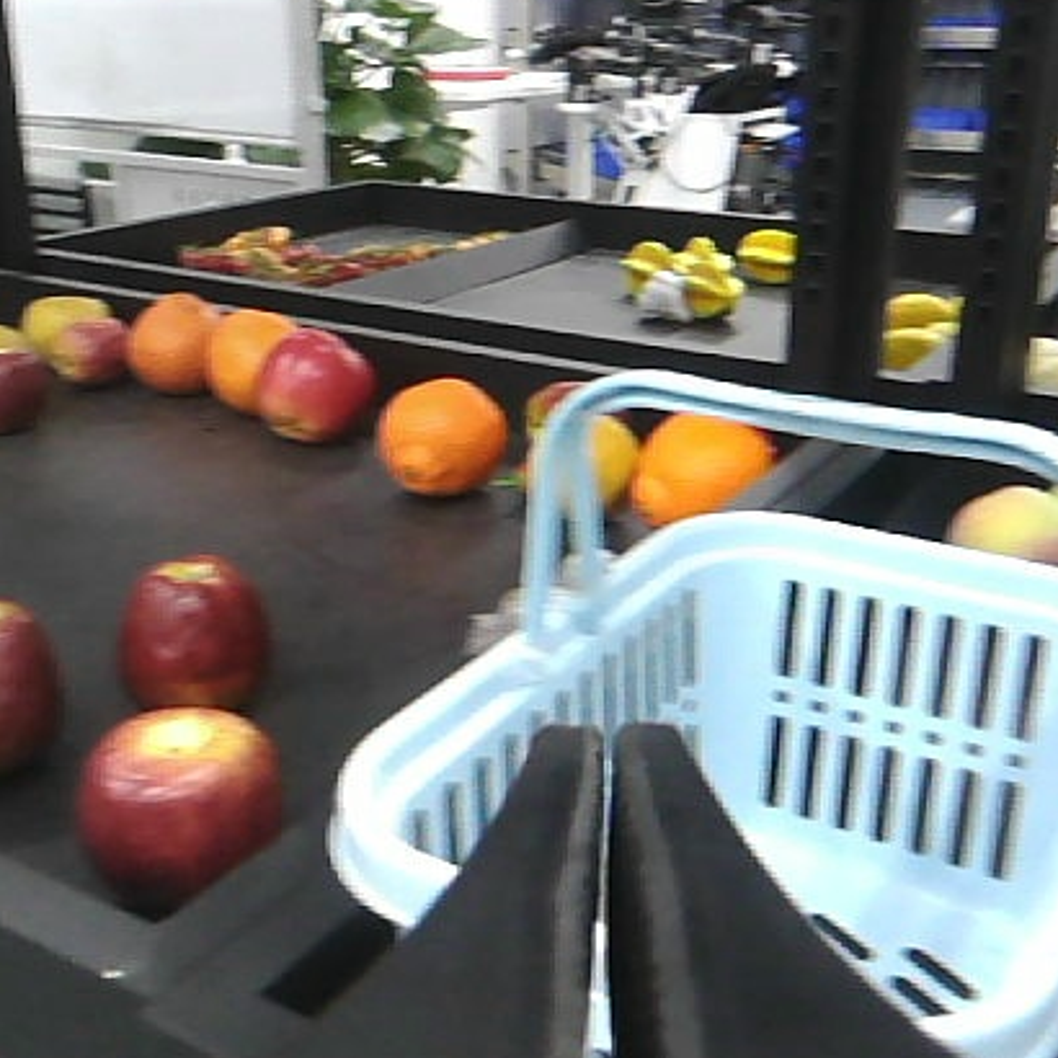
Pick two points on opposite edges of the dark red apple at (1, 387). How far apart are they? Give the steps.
Actual size ≈ 7.0 cm
Edges: (1, 349), (1, 432)
Size in pixels = 432 - 349 = 83 px
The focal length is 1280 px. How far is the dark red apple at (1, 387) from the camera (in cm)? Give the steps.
Depth = focal length * actual size / size in pixels = 1280 * 7.0 / 83 = 108.0 cm
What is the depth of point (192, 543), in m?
0.893
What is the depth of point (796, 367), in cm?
101.7
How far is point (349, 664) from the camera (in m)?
0.728
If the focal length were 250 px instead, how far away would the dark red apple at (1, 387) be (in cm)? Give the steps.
Depth = focal length * actual size / size in pixels = 250 * 7.0 / 83 = 21.1 cm
